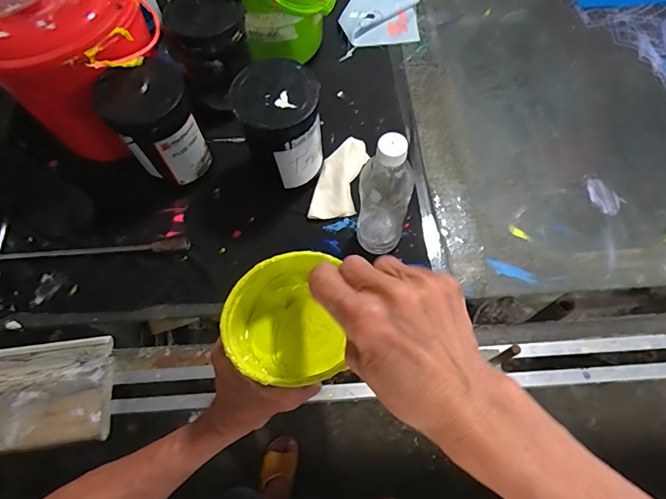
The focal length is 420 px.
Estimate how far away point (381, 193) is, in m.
0.47
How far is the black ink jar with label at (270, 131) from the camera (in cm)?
57.1
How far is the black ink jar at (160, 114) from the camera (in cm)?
59.0
